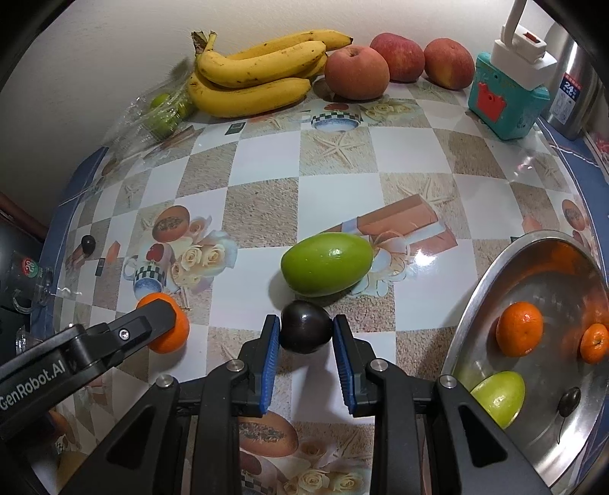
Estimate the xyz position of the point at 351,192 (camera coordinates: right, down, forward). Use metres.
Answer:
(0.037, -0.054, 0.174)

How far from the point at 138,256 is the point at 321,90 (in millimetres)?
289

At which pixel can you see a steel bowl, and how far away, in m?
(476, 305), 0.101 m

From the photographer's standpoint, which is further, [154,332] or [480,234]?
[480,234]

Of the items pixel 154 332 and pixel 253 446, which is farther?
pixel 253 446

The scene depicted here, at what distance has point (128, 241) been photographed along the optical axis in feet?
0.70

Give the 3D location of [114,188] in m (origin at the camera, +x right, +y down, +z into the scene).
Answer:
(-0.296, -0.115, 0.263)

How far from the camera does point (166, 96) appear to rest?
0.28 meters

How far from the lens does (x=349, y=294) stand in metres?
0.15

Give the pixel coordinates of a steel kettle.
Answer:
(575, 88)

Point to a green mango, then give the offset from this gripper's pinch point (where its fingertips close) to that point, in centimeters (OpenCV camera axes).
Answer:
[326,264], offset (1.2, -3.5, -0.2)

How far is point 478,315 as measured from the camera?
0.11 m

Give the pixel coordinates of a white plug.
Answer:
(521, 64)

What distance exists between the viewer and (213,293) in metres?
0.17

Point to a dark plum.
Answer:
(569,399)

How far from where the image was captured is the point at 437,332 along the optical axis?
130mm

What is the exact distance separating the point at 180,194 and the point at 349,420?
252mm

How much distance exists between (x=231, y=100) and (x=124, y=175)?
0.684 feet

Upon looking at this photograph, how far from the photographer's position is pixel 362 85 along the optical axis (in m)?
0.18

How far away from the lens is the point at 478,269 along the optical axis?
135 mm

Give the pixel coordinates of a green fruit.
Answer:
(499, 396)

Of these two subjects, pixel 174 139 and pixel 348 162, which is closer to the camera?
pixel 348 162

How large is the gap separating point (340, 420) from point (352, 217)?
5.58 inches
